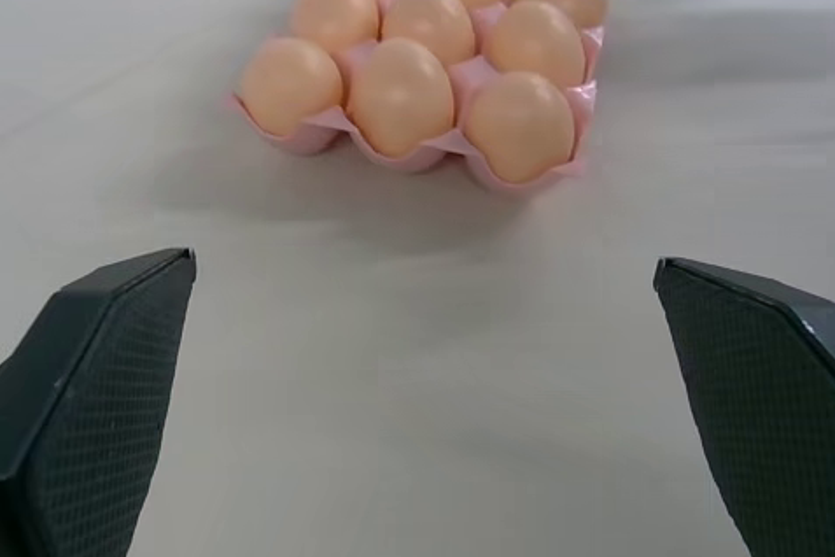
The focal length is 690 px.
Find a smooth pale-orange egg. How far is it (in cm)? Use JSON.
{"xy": [399, 102], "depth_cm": 23.7}
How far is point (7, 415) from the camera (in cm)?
6.0
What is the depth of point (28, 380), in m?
0.06
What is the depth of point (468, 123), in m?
0.24
